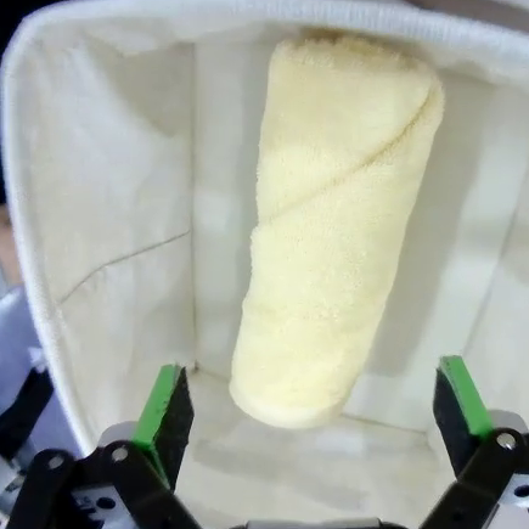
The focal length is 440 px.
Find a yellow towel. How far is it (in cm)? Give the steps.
Pixel: (331, 217)
Opposite edges: (257, 223), (403, 243)
Size in the image = sqrt((403 - 257)^2 + (243 - 223)^2) = 147 px
True size ≈ 7.0 cm
Distance = focal length * true size / size in the image = 440 * 7.0 / 147 = 21.0 cm
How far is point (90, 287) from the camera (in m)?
0.207
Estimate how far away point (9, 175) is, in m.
0.137
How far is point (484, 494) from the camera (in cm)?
7.8
